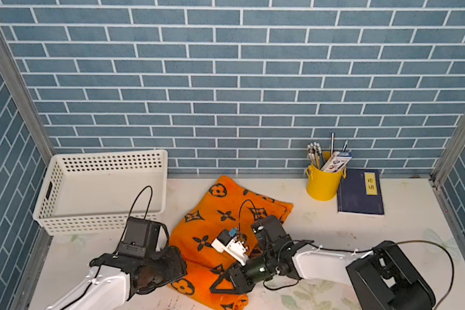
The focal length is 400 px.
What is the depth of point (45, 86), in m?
1.022
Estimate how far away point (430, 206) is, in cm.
117.7
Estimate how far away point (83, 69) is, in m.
0.988
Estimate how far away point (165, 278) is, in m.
0.821
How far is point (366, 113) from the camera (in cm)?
109.3
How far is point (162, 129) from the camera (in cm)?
113.0
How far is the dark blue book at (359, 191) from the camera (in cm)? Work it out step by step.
Real span ≈ 13.8 cm
Edges: (336, 191), (382, 191)
Apparent span = 382 - 336 = 46 px
Depth = focal length · real span / apparent span = 400 · 13.8 / 46 = 120.0 cm
